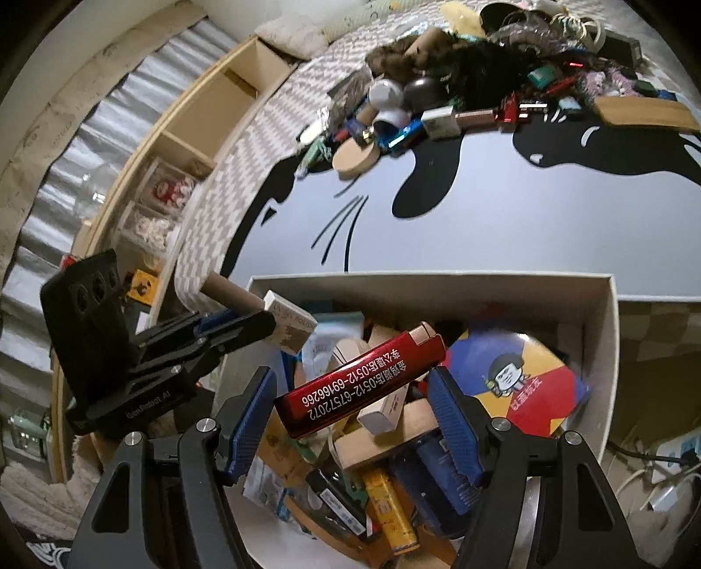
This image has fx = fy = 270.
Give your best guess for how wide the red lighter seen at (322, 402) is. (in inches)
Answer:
Approx. 0.8 inches.
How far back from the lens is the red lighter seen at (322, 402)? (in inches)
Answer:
Approx. 4.2 inches.
